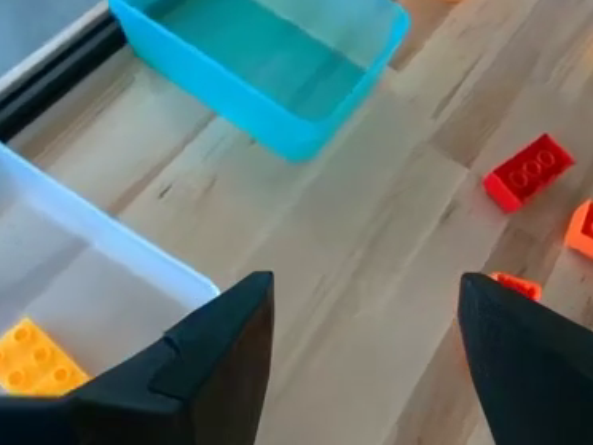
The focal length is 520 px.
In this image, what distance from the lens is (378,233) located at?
36.5cm

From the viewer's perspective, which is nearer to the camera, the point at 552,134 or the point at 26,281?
the point at 26,281

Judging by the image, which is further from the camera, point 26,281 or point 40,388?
point 26,281

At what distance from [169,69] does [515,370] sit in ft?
1.163

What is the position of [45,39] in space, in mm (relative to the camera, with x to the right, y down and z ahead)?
(-682, -500, 1427)

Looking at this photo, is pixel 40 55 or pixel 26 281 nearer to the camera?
pixel 26 281

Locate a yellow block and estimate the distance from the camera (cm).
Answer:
(31, 356), 29.2 cm

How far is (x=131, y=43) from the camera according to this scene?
390 mm

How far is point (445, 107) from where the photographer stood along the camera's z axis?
0.415 meters

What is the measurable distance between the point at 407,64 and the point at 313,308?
0.225 metres

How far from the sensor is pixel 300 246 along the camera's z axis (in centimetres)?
35.7

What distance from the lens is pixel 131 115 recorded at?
38.5 centimetres

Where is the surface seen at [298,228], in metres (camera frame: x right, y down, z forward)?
(0.002, 0.004, 0.362)

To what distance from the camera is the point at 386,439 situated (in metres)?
0.312

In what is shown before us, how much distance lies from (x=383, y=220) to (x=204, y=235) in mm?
126

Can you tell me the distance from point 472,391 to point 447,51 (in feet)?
0.921

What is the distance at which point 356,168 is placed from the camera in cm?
38.5

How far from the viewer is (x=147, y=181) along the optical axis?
1.201 feet
